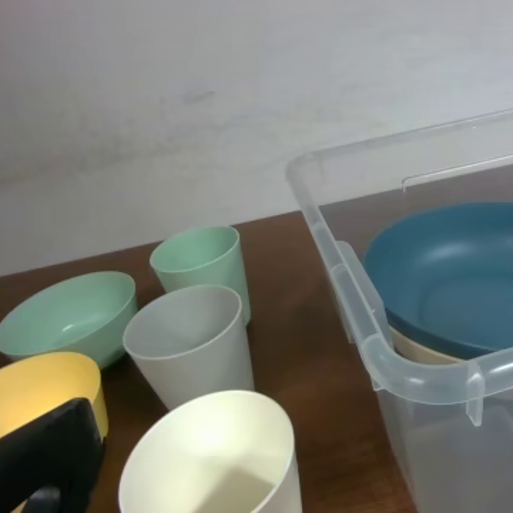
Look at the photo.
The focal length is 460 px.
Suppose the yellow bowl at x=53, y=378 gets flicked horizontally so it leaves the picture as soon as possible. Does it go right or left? left
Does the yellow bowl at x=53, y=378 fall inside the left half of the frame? yes
